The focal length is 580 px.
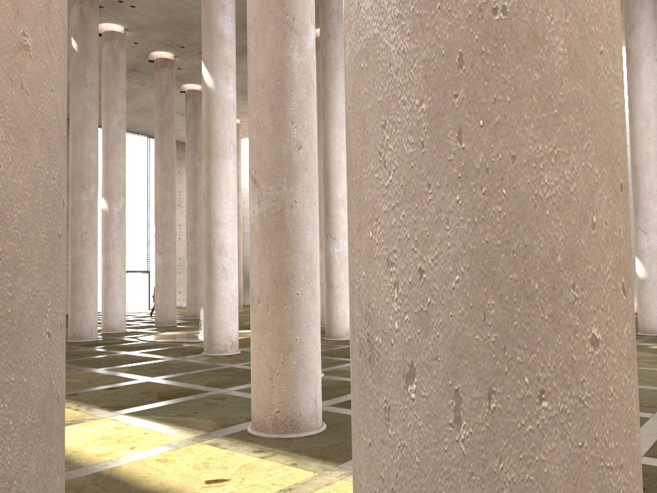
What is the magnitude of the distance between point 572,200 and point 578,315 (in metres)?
0.27

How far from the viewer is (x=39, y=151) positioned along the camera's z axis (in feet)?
7.10

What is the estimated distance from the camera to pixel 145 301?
34380 mm

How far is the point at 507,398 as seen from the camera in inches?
52.2

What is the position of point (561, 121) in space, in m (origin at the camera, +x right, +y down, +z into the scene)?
(0.55, -0.29, 1.37)

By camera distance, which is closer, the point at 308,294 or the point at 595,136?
the point at 595,136

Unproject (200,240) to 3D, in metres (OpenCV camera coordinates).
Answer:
(-5.71, -0.28, 25.99)

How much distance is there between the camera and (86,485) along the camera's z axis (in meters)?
4.82

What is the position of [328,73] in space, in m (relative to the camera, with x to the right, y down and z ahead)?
(0.00, -4.84, 16.28)

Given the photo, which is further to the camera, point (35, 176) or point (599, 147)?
point (35, 176)

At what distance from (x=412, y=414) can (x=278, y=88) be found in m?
5.47

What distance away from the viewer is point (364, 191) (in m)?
1.57

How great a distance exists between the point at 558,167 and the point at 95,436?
20.6ft

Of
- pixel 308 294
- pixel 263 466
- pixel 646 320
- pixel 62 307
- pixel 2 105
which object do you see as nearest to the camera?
pixel 2 105

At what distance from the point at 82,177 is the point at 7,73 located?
53.0ft

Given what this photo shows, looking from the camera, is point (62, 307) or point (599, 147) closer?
point (599, 147)

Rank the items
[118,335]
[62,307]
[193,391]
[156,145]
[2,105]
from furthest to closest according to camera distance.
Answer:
1. [156,145]
2. [118,335]
3. [193,391]
4. [62,307]
5. [2,105]

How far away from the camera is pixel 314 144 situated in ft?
21.7

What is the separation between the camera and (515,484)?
1313mm

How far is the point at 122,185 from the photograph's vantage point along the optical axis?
65.1ft

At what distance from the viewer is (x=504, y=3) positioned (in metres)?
1.37

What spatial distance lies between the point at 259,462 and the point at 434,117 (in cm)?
463

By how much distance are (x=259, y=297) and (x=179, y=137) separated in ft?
103
